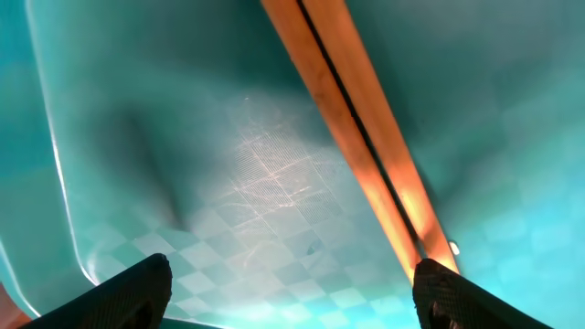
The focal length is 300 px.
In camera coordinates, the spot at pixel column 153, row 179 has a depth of 93 millimetres.
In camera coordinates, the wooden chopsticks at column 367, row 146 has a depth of 84 millimetres.
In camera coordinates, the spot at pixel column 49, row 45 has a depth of 72 millimetres.
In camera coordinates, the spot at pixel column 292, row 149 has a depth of 85 millimetres.
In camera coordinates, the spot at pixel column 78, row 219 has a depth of 104 millimetres.
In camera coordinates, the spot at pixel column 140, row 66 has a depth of 74 millimetres.
